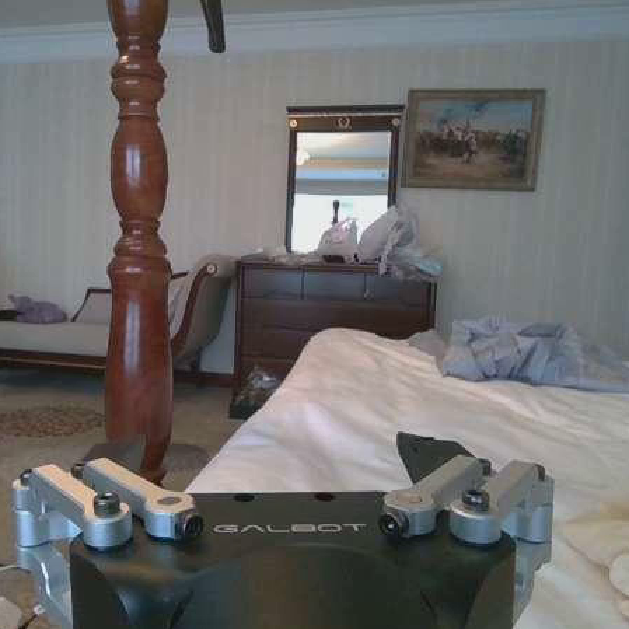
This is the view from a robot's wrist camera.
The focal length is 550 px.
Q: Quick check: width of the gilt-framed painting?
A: 2.7 ft
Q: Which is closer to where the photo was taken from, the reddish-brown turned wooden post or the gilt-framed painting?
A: the reddish-brown turned wooden post
